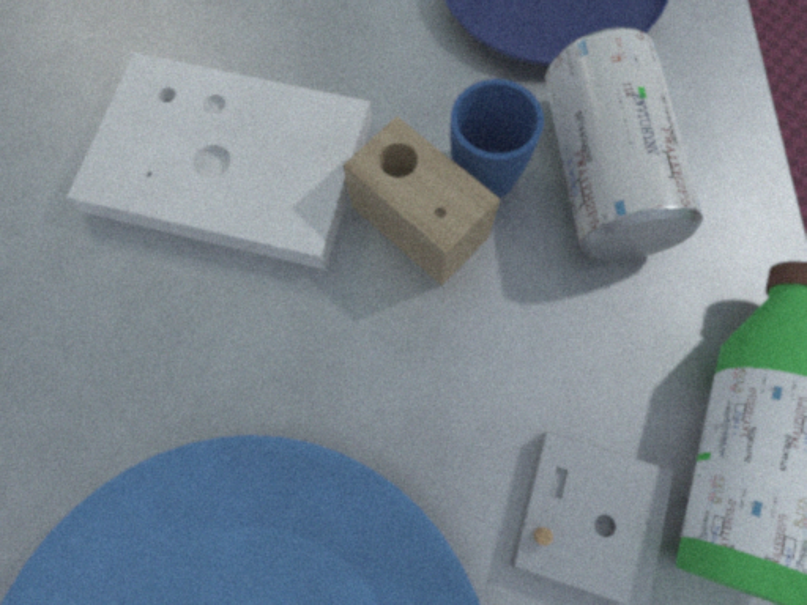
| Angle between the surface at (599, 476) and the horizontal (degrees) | 0 |
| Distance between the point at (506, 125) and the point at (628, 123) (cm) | 7 |
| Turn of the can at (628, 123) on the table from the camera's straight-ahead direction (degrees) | 3 |
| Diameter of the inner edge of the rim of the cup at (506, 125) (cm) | 4 |
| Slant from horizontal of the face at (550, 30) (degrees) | 0 |
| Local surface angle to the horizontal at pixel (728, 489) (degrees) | 52 |
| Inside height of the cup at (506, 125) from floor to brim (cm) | 6 |
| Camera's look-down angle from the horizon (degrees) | 72 |
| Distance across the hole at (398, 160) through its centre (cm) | 2 |
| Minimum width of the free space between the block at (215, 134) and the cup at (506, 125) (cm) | 6 |
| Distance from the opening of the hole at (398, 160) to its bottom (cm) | 3 |
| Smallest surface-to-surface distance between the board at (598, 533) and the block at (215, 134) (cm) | 16 |
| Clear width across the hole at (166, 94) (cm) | 1 |
